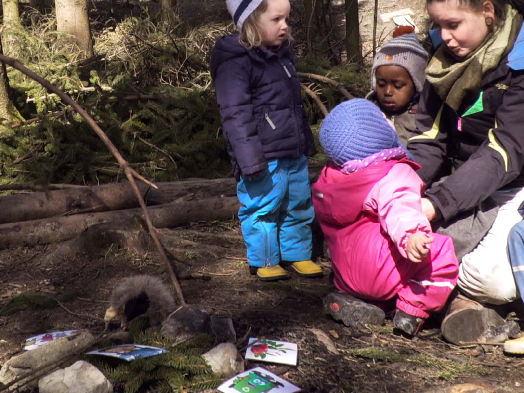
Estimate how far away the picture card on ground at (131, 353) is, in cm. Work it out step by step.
Opposite edges: (87, 354), (164, 348)
Real size ≈ 29.6 cm
Apparent size = √((164 - 87)² + (354 - 348)²) = 77 px
Focal length ≈ 650 px
Depth = focal length × real size / apparent size = 650 × 29.6 / 77 = 249.9 cm
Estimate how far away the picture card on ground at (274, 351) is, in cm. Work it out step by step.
Opposite edges: (246, 348), (297, 355)
Real size ≈ 20.9 cm
Apparent size = √((297 - 246)² + (355 - 348)²) = 51 px
Depth = focal length × real size / apparent size = 650 × 20.9 / 51 = 266.4 cm
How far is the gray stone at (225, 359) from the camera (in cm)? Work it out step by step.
Opposite edges: (216, 345), (233, 375)
Real size ≈ 13.5 cm
Apparent size = √((233 - 216)² + (375 - 345)²) = 34 px
Depth = focal length × real size / apparent size = 650 × 13.5 / 34 = 258.1 cm
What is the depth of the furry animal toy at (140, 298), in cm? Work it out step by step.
Opposite edges: (109, 302), (176, 302)
Real size ≈ 30.4 cm
Apparent size = 176 - 109 = 67 px
Depth = focal length × real size / apparent size = 650 × 30.4 / 67 = 294.9 cm
